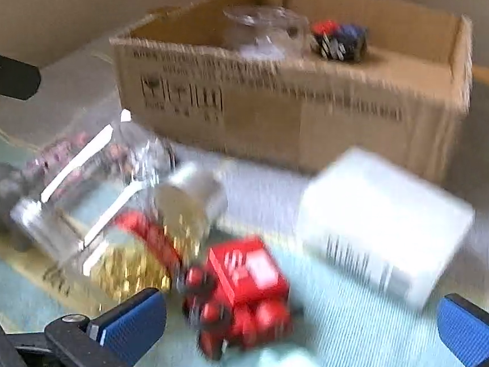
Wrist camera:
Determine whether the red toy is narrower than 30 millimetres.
no
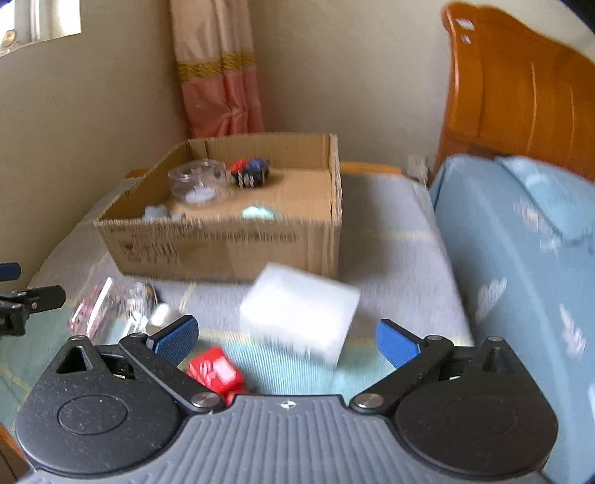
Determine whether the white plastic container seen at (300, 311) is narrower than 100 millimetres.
yes
